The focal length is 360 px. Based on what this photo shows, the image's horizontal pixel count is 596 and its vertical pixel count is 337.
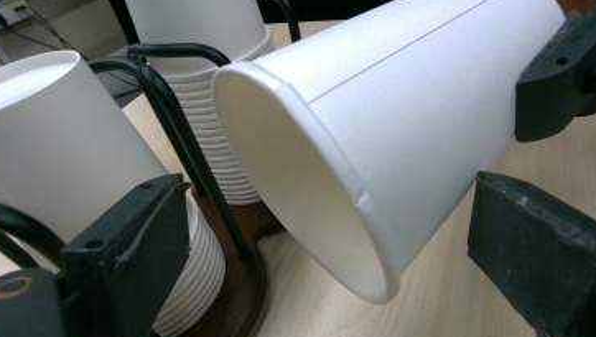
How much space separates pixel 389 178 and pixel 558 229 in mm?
40

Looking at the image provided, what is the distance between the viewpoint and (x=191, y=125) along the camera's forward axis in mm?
204

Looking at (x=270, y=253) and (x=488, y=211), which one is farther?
(x=270, y=253)

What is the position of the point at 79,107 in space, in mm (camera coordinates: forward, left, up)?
(123, 75, 21)

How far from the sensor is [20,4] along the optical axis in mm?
1051

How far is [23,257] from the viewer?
160 millimetres

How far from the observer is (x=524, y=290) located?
81mm

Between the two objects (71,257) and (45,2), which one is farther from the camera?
(45,2)

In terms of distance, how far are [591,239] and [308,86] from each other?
0.196ft

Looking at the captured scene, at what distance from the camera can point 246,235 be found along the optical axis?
0.222 meters

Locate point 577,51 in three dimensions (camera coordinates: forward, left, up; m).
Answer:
(0.080, -0.064, 0.027)

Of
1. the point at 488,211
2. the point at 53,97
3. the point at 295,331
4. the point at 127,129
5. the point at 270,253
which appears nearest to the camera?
the point at 488,211

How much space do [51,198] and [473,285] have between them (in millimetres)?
191

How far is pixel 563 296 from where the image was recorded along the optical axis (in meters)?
0.070

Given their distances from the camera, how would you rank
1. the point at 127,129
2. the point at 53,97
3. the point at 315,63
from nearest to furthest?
the point at 315,63 → the point at 53,97 → the point at 127,129

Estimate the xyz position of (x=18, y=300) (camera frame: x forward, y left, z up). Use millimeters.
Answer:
(61, 48, -23)

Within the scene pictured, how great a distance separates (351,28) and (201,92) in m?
0.126

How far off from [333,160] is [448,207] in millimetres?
38

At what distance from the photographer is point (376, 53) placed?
0.225 ft

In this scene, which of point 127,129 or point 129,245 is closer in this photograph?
point 129,245

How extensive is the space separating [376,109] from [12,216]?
0.103 meters

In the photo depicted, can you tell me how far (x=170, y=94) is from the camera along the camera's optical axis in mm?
144

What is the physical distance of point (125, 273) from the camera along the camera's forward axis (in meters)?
0.072
